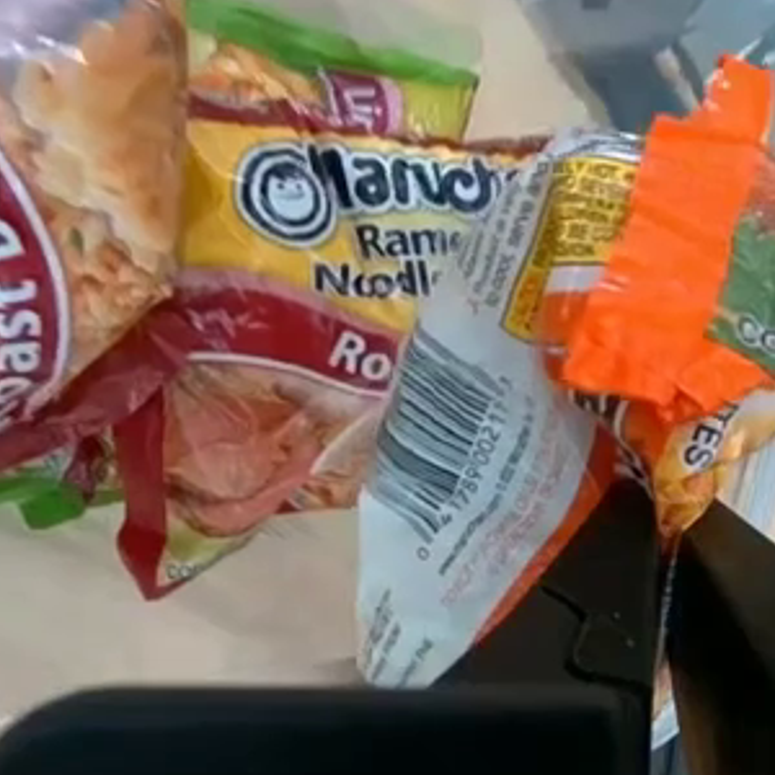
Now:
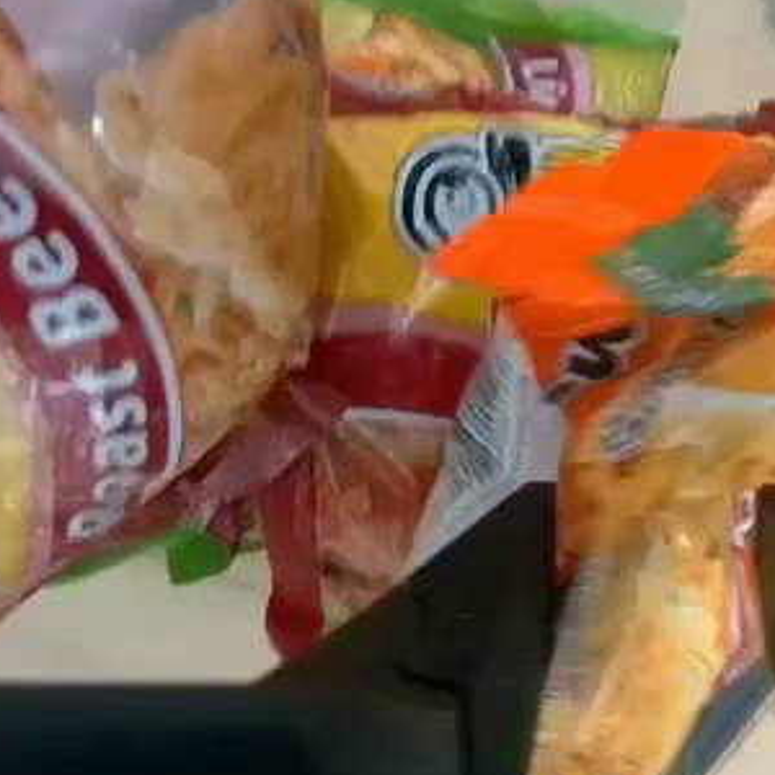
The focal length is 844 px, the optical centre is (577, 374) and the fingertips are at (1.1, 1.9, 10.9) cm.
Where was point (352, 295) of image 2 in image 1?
[199, 256]
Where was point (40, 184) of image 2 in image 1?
out of view
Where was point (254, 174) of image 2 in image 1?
[135, 141]
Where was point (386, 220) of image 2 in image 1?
[228, 199]
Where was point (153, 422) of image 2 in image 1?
[45, 334]
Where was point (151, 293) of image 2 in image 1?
[49, 226]
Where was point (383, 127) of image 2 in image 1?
[226, 130]
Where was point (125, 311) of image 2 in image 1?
[28, 239]
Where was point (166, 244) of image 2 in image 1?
[63, 189]
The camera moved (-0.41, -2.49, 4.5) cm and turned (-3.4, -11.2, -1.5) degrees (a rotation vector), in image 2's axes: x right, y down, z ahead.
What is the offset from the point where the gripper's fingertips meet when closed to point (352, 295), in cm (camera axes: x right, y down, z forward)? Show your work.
In image 1: (199, 256)
Lens distortion: small
Corrected for the turn = (199, 256) rotated by (3.4, 11.2, 1.5) degrees = (384, 206)
Parallax in y = 206 - 295 = -89 px
Pixels from centre = 206 - 374 = -168 px
Depth = (focal length * move down - pixels from centre * move ahead) / parallax = (844 * (-2.49) - (-168) * 4.5) / (-89) = (-2101.56 - (-756)) / (-89) = -1345.56 / (-89) = 15.1 cm
Right of the camera = (x - centre x) * depth / focal length = (352 - 577) * 15.1 / 844 = -4.0 cm
Down from the camera = (y - centre y) * depth / focal length = (295 - 374) * 15.1 / 844 = -1.4 cm
From the fingertips = (right, down, depth) - fingertips = (-4.0, -1.4, 15.1) - (1.1, 1.9, 10.9) = (-5.1, -3.3, 4.2) cm
Between the fingers? no
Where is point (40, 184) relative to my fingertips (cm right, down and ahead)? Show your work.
In image 1: out of view, so can't triangulate
Estimated depth ≈ 9.5 cm
Right of the camera = (x - centre x) * depth / focal length = (40 - 577) * 9.5 / 844 = -6.0 cm
Down from the camera = (y - centre y) * depth / focal length = (184 - 374) * 9.5 / 844 = -2.1 cm
From the fingertips = (right, down, depth) - fingertips = (-6.0, -2.1, 9.5) - (1.1, 1.9, 10.9) = (-7.1, -4.0, -1.4) cm
Between the fingers? no
